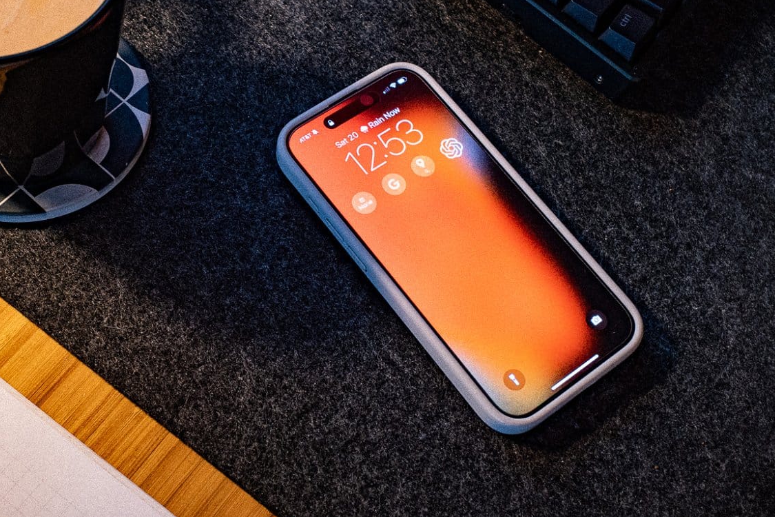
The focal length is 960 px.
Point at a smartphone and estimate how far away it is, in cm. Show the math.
Position in the image: (459, 245)
Edges: (329, 98), (585, 388)
Span in the image = √((585 - 329)² + (388 - 98)²) = 387 px
True span ≈ 13.8 cm
Depth = focal length × true span / span in the image = 960 × 13.8 / 387 = 34.2 cm
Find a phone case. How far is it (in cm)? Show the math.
Position in the image: (404, 302)
Edges: (307, 112), (569, 399)
Span in the image = √((569 - 307)² + (399 - 112)²) = 389 px
True span ≈ 13.5 cm
Depth = focal length × true span / span in the image = 960 × 13.5 / 389 = 33.3 cm
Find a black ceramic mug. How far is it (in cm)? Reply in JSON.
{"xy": [14, 82], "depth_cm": 27.4}
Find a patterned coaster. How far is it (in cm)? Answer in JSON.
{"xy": [45, 170], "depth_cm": 34.7}
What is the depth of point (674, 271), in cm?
35.2
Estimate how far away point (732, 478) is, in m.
0.33
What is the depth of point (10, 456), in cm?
32.2
